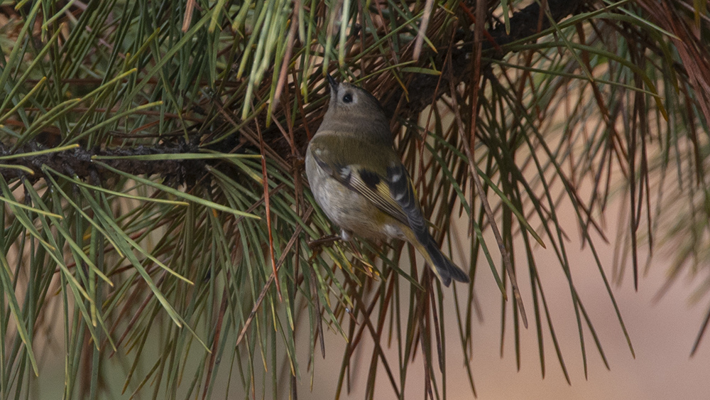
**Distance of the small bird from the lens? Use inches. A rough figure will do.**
Around 15 inches.

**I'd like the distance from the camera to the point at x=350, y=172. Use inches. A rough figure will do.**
Around 15 inches.

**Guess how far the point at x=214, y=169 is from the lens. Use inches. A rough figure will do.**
Around 12 inches.

